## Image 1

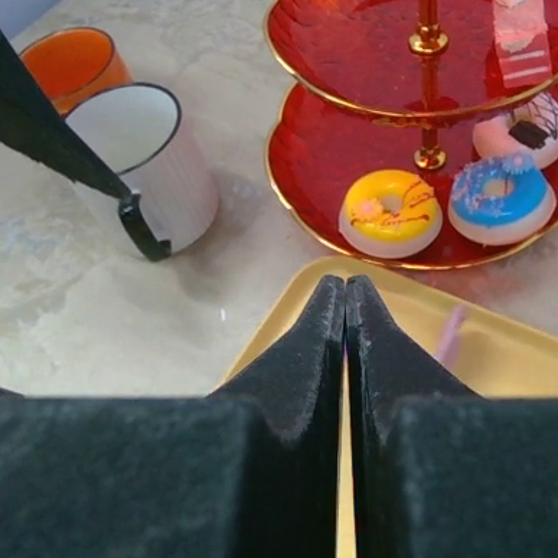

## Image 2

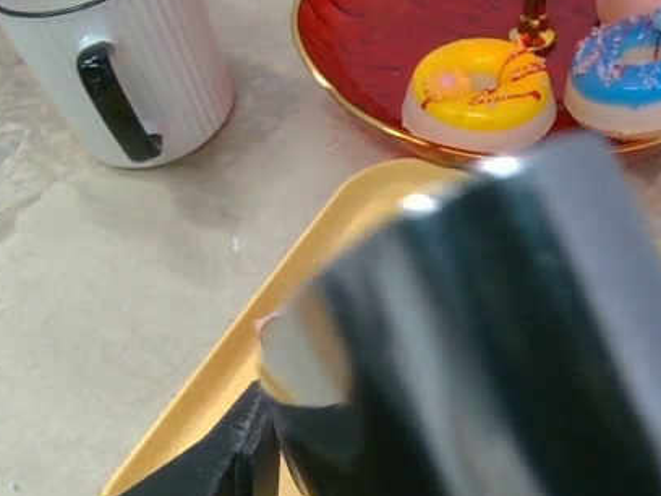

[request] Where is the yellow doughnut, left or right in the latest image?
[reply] right
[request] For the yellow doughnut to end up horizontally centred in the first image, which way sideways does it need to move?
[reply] left
